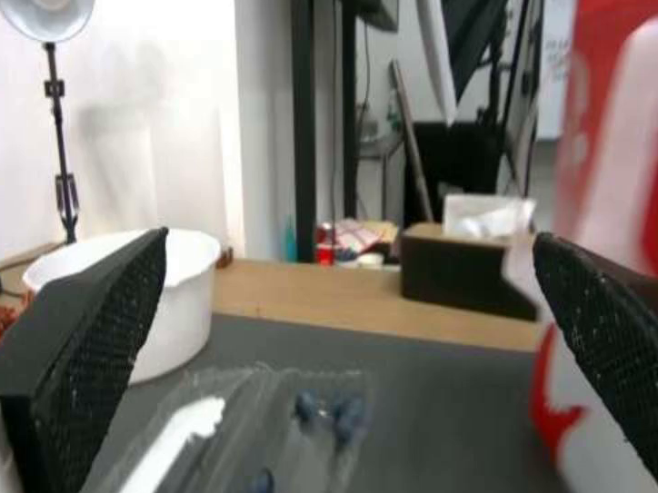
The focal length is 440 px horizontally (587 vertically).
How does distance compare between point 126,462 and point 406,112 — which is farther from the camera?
point 406,112

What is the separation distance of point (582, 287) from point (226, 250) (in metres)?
0.796

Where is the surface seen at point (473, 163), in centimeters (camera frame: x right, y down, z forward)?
(81.2, -35.2, 252.8)

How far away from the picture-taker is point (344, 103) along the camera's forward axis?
1.426 m

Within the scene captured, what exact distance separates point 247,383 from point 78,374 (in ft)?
1.427

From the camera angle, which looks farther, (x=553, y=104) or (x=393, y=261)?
(x=553, y=104)

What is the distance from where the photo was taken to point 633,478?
25.0 cm

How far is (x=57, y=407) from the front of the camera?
0.070 m

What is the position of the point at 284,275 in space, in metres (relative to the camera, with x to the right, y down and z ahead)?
(-0.080, 0.039, 0.796)

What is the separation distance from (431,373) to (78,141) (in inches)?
32.81

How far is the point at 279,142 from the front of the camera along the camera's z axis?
103.4 cm

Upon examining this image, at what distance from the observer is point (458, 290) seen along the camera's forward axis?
2.165 feet

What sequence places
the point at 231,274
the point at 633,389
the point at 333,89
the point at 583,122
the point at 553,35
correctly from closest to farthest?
the point at 633,389 → the point at 583,122 → the point at 231,274 → the point at 333,89 → the point at 553,35

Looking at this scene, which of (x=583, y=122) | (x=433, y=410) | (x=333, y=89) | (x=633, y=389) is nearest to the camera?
(x=633, y=389)

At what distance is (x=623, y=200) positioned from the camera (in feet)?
0.617

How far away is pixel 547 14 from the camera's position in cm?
221.1

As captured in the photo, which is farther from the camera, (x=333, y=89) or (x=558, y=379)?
(x=333, y=89)

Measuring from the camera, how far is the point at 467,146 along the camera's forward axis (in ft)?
8.316

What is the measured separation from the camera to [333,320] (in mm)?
637

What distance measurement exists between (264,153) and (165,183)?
0.696 feet

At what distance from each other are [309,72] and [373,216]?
1071mm

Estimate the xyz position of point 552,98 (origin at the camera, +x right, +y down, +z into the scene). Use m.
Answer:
(1.127, -0.564, 2.258)

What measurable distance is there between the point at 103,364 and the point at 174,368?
467mm
